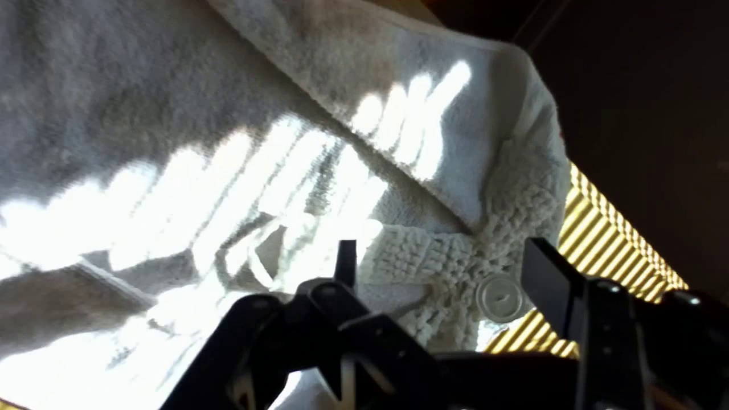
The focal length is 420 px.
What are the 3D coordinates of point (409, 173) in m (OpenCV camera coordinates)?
(0.025, -0.020, 0.250)

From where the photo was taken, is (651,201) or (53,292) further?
(651,201)

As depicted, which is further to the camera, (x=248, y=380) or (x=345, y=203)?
(x=345, y=203)

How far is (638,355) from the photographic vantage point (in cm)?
8.7

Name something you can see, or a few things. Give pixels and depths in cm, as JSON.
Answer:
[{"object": "towel", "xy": [257, 74], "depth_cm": 20.6}, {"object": "button", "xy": [500, 297], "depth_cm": 27.3}]

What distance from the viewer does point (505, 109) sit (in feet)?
0.84

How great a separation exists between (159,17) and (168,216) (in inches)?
3.74

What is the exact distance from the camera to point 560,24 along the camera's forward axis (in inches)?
38.81

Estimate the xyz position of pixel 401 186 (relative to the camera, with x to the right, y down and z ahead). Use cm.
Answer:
(2.1, -1.3, 25.5)

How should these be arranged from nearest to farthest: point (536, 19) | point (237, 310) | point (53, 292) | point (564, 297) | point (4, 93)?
point (237, 310)
point (564, 297)
point (4, 93)
point (53, 292)
point (536, 19)

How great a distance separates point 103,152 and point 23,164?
0.03 m

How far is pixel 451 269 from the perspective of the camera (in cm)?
27.2

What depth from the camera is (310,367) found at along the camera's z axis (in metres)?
0.12

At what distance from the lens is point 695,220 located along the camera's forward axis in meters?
0.54

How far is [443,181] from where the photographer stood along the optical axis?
25.8 centimetres

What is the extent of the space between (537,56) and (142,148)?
102.4 centimetres

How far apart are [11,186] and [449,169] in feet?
0.73

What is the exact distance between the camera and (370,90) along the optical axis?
22.4cm
